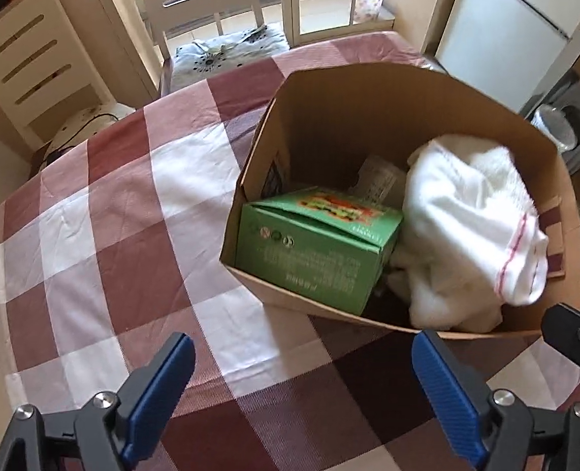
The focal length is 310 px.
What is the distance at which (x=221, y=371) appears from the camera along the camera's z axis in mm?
296

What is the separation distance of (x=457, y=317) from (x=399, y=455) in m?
0.19

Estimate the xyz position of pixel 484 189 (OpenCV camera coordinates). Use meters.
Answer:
(0.135, -0.034, 0.186)

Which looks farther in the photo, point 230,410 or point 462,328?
point 230,410

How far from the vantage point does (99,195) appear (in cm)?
37.6

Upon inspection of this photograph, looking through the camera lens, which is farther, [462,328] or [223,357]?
[223,357]

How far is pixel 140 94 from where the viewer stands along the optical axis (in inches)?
41.68

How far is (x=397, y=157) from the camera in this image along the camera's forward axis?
0.29m

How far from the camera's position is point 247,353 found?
302mm

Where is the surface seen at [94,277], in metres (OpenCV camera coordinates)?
(-0.249, 0.050, 0.338)

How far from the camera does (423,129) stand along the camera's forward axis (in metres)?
0.25

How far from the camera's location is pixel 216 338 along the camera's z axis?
30.8cm

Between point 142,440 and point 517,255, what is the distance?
0.676 feet

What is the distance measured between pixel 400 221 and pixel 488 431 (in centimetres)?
17.9

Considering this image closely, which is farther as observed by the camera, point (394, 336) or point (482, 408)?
point (394, 336)

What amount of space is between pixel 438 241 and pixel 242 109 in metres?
0.32

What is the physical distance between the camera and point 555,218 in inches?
7.00

